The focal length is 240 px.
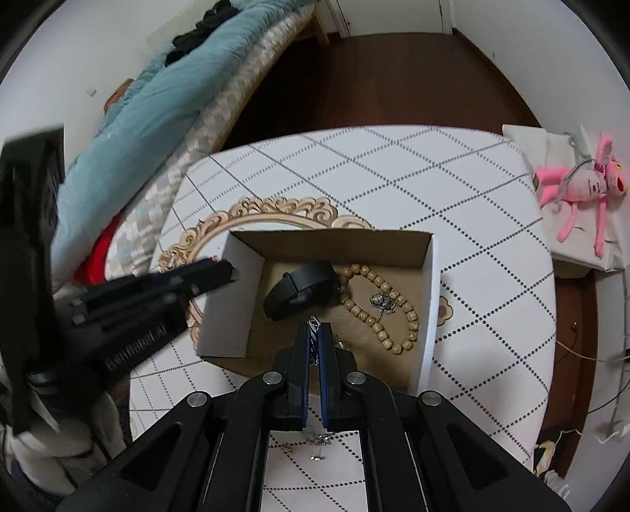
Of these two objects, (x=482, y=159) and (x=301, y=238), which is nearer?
(x=301, y=238)

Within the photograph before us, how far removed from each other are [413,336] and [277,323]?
0.431 feet

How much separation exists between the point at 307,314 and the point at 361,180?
0.161m

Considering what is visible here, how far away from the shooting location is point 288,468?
186 millimetres

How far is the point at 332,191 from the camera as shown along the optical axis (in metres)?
0.273

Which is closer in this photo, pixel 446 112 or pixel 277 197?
pixel 277 197

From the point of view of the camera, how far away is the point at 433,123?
2.556 feet

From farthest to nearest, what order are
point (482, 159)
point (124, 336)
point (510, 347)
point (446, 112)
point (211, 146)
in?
point (446, 112) > point (211, 146) > point (482, 159) > point (510, 347) > point (124, 336)

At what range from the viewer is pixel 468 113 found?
0.738m

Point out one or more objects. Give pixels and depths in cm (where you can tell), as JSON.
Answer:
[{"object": "white cardboard box", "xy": [430, 299], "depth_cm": 14.0}, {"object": "table", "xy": [491, 252], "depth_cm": 19.0}, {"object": "silver chain", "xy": [314, 329]}, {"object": "wooden bead bracelet", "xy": [393, 311]}, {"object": "pink plush toy", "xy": [582, 185]}, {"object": "black band", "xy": [301, 290]}]

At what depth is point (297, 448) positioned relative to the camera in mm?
192

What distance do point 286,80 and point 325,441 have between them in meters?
1.710

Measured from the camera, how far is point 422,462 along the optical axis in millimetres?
44

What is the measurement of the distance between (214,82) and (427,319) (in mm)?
658

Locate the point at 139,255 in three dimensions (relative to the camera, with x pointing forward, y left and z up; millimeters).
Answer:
(379, 334, 24)

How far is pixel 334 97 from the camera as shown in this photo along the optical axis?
3.295 ft

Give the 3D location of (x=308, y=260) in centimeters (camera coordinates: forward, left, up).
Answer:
(24.0, 0.4, 0.7)

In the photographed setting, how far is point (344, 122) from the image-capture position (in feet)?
3.019
